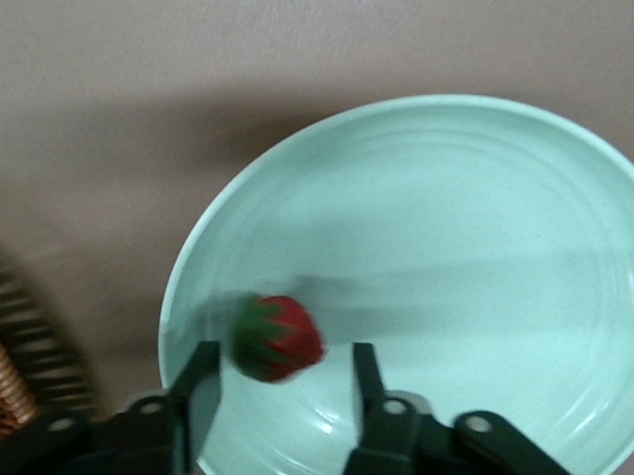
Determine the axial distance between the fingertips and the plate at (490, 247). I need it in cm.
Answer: about 2.1 cm
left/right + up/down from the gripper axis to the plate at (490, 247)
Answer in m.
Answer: right 0.079 m / up 0.039 m
